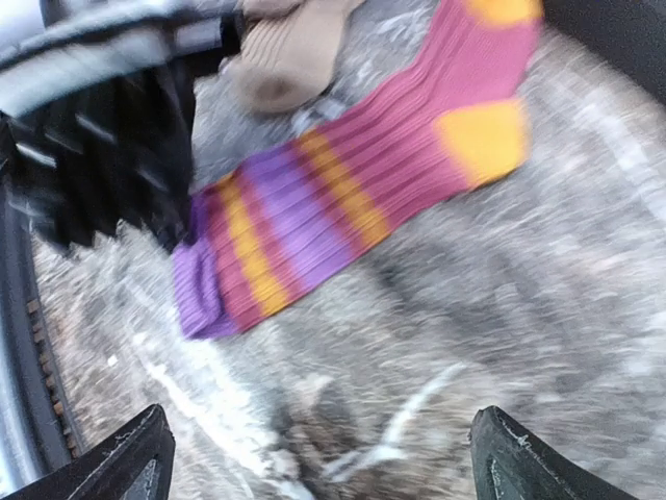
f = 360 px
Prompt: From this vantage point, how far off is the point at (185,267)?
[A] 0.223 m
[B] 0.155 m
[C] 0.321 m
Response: [B] 0.155 m

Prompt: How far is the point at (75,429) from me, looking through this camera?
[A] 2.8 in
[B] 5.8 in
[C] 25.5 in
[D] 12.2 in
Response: [B] 5.8 in

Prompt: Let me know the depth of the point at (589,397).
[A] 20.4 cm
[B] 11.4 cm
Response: [B] 11.4 cm

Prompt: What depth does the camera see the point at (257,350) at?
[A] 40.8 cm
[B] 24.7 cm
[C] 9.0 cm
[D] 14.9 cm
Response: [D] 14.9 cm

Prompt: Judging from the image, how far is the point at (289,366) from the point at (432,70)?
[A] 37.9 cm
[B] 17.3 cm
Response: [B] 17.3 cm

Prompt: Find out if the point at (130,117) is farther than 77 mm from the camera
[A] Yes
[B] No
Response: [A] Yes

